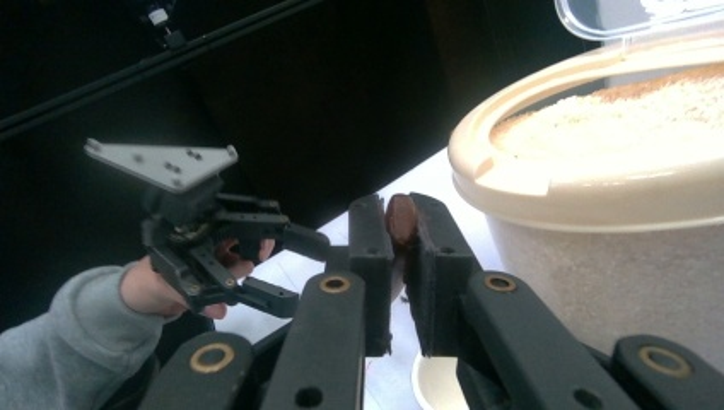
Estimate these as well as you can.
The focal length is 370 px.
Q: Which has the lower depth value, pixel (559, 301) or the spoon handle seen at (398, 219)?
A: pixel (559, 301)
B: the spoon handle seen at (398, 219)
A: B
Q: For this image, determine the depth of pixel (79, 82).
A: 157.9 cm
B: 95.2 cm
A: B
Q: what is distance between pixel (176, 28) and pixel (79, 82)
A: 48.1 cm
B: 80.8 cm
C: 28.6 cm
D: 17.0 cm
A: C
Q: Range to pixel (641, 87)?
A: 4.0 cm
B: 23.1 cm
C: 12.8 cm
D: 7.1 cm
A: B
